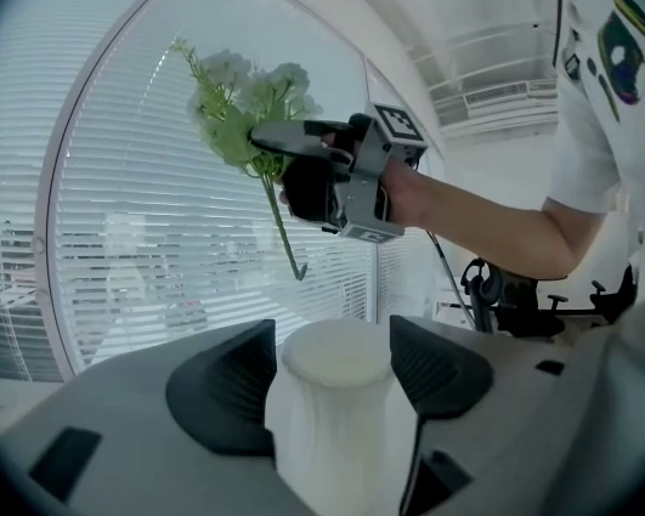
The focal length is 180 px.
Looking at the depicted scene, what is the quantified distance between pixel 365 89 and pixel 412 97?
1109 millimetres

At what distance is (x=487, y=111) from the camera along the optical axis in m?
1.488

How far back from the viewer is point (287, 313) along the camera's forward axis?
593mm

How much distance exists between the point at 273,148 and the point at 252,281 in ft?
1.386

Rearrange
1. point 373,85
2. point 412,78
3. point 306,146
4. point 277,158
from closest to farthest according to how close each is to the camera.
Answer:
point 306,146
point 277,158
point 373,85
point 412,78

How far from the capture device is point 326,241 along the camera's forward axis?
683mm

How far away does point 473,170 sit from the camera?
2.196 m

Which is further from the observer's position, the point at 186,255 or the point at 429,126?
the point at 429,126

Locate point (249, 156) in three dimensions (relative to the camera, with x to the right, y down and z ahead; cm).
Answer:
(-7.2, -9.6, 15.4)

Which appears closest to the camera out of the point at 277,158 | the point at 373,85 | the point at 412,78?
the point at 277,158

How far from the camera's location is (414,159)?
166 mm

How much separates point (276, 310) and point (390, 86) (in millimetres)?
1710

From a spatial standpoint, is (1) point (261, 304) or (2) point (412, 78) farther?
(2) point (412, 78)

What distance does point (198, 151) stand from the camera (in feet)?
1.213

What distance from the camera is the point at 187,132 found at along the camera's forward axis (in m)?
0.341

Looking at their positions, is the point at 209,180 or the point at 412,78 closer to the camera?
the point at 209,180

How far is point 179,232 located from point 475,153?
12.108 feet

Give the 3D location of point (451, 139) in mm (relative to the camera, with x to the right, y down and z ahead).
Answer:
(2197, -2006, 2296)

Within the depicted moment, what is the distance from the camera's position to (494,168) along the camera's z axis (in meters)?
1.969

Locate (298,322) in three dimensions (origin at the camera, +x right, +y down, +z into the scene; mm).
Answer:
(-85, 223, 625)

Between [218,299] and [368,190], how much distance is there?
1.517 ft

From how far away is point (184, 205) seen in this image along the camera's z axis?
37.1cm

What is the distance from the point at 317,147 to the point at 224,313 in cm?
47.7
